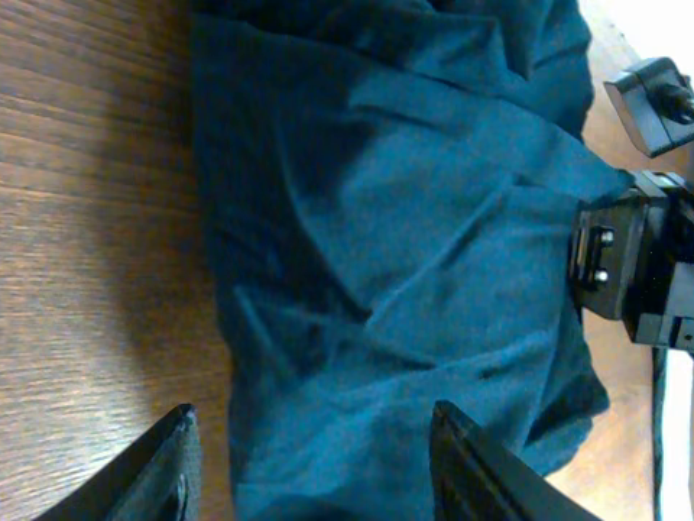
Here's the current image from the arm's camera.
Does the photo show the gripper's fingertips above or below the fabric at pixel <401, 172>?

In the photo, the gripper's fingertips are below the fabric at pixel <401, 172>.

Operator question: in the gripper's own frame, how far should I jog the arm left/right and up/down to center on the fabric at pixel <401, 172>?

The sideways and vertical offset from the gripper's axis to the fabric at pixel <401, 172> is 2.5 centimetres right and 3.5 centimetres up.

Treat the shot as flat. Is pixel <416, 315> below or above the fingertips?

Pixel <416, 315> appears above the fingertips in the shot.

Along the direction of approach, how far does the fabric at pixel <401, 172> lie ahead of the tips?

Only counting the approach direction, the fabric at pixel <401, 172> is forward of the fingertip plane by 6.3 centimetres.

